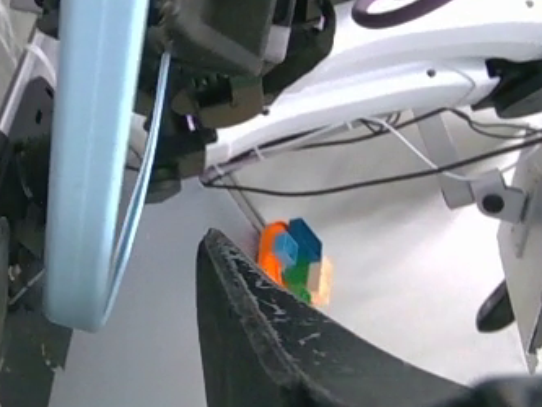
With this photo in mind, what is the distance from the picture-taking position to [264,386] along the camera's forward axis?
7.8cm

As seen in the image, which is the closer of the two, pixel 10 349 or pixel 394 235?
pixel 10 349

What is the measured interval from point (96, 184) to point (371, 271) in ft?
3.948

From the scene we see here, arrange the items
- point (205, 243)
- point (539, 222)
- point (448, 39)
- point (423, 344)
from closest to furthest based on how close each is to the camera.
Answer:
point (205, 243), point (448, 39), point (539, 222), point (423, 344)

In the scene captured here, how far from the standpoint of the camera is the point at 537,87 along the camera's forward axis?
1.523ft

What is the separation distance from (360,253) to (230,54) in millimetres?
1107

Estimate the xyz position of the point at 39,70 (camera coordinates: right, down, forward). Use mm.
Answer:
(-194, -112, 565)

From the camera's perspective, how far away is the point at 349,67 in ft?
1.437

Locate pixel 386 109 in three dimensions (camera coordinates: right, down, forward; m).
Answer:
(0.073, -0.062, 0.478)

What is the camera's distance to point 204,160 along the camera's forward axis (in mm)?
449

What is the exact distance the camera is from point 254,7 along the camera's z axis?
17.9cm

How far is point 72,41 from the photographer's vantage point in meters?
0.094

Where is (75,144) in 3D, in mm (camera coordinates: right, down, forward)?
(-30, -9, 104)

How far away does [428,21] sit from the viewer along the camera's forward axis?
402 millimetres

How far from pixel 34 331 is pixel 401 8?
1.007ft

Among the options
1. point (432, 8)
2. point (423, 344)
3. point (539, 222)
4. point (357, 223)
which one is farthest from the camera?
point (423, 344)

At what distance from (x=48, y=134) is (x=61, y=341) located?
6.12 inches

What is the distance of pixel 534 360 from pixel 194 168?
0.421m

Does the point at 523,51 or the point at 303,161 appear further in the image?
the point at 303,161

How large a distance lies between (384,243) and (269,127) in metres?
0.819

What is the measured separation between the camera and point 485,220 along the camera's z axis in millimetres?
1225

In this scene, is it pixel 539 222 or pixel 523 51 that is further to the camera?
pixel 539 222

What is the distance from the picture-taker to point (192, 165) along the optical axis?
0.448 m
